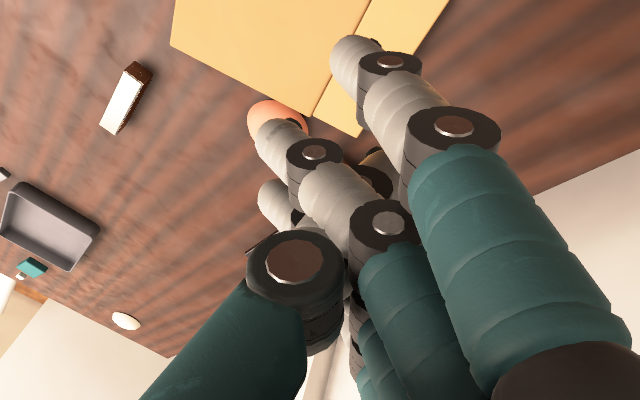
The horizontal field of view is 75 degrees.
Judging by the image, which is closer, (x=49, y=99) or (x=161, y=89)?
(x=161, y=89)

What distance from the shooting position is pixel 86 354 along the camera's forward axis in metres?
1.724

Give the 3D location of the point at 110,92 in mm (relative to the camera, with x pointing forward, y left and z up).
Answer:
(375, 188, 96)

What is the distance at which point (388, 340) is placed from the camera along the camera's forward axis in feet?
0.259

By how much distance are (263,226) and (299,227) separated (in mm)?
358

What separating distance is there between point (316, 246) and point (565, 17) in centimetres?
23.3

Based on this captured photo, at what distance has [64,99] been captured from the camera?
1.301ft

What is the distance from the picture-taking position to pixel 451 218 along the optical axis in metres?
0.063

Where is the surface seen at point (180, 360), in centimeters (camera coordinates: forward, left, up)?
(7.9, 2.6, -3.0)

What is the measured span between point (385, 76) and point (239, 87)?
25.7 centimetres

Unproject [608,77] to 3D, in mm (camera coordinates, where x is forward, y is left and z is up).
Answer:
(259, -179, 76)

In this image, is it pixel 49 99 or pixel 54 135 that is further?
pixel 54 135

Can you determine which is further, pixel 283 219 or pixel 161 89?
pixel 161 89

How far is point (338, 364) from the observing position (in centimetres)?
126.8

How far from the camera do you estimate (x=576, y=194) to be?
0.949 m

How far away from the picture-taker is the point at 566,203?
0.956 m

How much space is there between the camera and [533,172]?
32.3 cm

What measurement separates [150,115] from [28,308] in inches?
157.37

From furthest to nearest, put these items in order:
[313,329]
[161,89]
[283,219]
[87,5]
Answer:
[161,89] → [87,5] → [283,219] → [313,329]

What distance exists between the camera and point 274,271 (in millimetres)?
93

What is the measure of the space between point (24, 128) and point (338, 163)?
1.524 feet

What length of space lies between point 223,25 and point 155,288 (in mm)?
480

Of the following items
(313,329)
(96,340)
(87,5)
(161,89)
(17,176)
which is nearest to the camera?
(313,329)
